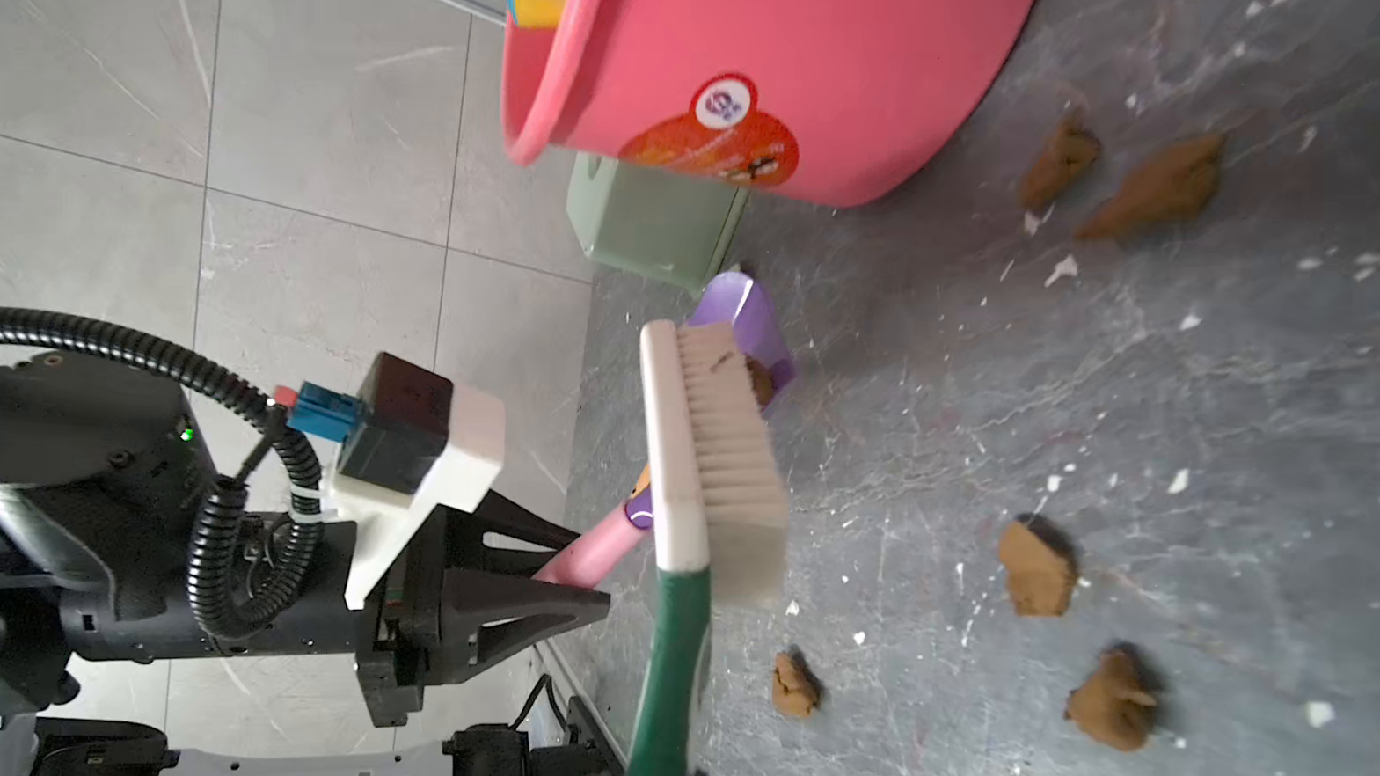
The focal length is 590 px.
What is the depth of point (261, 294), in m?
0.676
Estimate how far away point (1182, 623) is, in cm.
17.5
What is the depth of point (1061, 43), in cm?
22.6
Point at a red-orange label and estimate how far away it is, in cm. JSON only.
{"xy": [728, 142], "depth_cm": 24.7}
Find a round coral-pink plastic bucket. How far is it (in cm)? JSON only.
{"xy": [781, 65], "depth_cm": 21.5}
